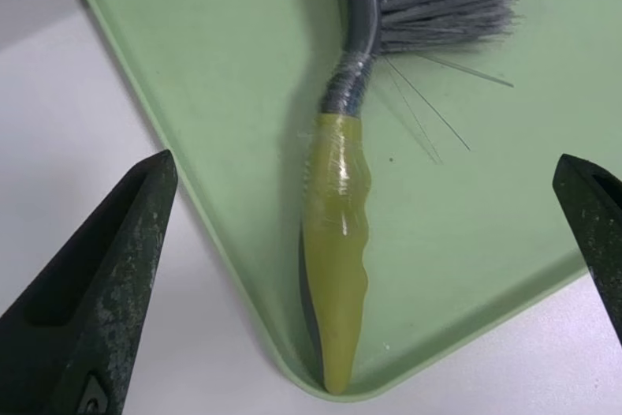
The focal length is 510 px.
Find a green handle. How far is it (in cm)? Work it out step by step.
Position in the image: (338, 181)
Edge pixels: (330, 392), (339, 114)
Apparent size = √((339 − 330)² + (392 − 114)²) = 278 px
True size ≈ 11.4 cm
Distance = focal length × true size / apparent size = 510 × 11.4 / 278 = 20.9 cm
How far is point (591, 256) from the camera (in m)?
0.106
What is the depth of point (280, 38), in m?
0.245
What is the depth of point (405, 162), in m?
0.239
